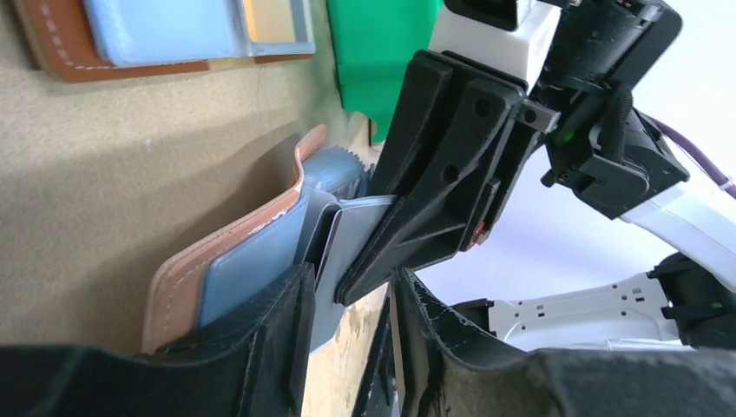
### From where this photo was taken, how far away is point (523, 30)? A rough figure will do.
approximately 16cm

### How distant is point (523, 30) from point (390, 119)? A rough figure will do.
approximately 15cm

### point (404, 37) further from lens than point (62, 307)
yes

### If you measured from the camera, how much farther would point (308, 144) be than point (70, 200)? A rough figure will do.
approximately 10cm

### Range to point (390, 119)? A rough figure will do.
approximately 30cm

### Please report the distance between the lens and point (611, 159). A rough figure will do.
approximately 23cm

